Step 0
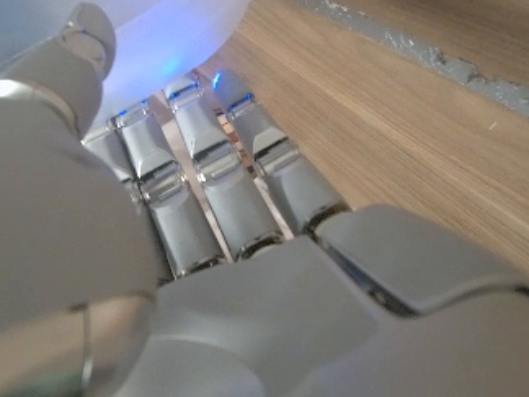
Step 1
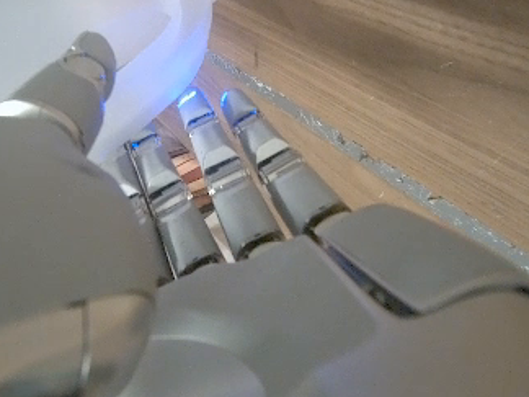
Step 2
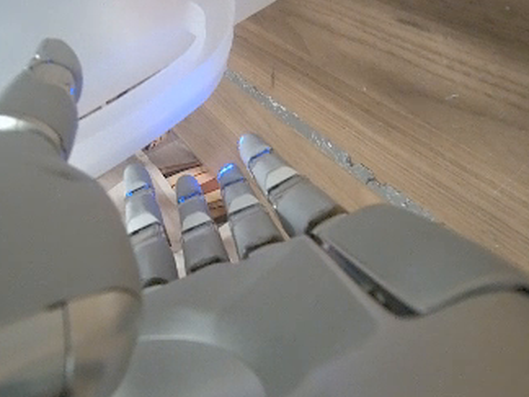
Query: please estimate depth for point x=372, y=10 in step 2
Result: around 0.259 metres
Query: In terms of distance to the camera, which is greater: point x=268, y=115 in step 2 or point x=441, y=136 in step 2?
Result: point x=268, y=115 in step 2
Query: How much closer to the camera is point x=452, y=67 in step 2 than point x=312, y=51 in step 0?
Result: 0.164 metres
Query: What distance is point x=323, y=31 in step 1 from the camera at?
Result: around 0.284 metres
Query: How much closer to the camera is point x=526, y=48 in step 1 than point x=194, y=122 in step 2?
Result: 0.442 metres
